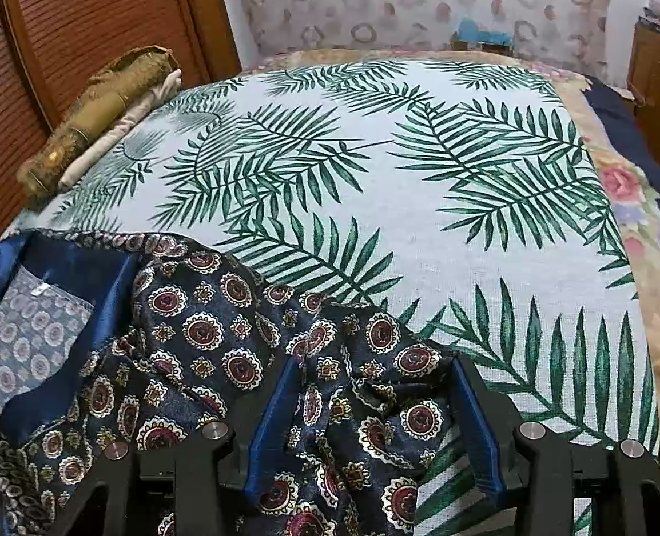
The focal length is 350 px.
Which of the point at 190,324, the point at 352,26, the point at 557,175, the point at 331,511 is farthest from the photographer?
the point at 352,26

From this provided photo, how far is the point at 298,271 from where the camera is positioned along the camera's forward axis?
17.4cm

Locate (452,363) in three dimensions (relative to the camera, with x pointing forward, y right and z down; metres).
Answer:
(0.108, 0.039, 0.031)

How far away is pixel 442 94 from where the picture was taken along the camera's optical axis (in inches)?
10.95

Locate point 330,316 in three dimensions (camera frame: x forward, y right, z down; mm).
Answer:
(138, 0, 19)

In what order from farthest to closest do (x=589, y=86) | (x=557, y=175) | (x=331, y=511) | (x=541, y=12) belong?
1. (x=541, y=12)
2. (x=589, y=86)
3. (x=557, y=175)
4. (x=331, y=511)

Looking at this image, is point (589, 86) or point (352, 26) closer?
point (589, 86)

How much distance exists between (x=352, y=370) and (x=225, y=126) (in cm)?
27.6

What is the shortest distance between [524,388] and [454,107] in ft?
0.759

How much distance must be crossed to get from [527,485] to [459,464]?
0.047 m

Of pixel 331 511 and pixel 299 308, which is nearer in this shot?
pixel 331 511

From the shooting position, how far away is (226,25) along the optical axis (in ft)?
5.814

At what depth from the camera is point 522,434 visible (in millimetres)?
68

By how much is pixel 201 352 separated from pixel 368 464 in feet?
0.247

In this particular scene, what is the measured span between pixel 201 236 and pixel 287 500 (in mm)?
164

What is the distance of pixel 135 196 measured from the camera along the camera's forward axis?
0.868 ft

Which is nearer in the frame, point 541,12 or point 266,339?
point 266,339

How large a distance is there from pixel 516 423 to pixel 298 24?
2.328 m

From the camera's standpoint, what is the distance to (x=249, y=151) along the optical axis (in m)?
0.264

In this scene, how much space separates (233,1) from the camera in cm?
176.5

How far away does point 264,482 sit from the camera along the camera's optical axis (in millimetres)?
71

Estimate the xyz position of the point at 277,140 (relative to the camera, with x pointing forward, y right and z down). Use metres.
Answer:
(0.267, -0.043, -0.099)

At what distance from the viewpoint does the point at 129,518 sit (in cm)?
5.1
